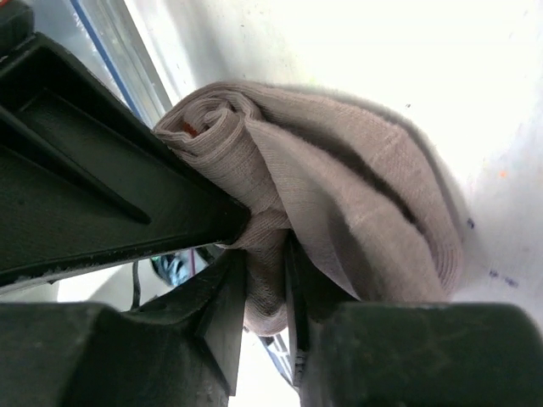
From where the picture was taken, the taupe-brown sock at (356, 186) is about 8.2 cm away.
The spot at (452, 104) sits 6.1 cm from the camera.
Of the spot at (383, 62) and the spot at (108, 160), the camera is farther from the spot at (108, 160).
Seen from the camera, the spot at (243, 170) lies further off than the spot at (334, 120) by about 2.5 cm.
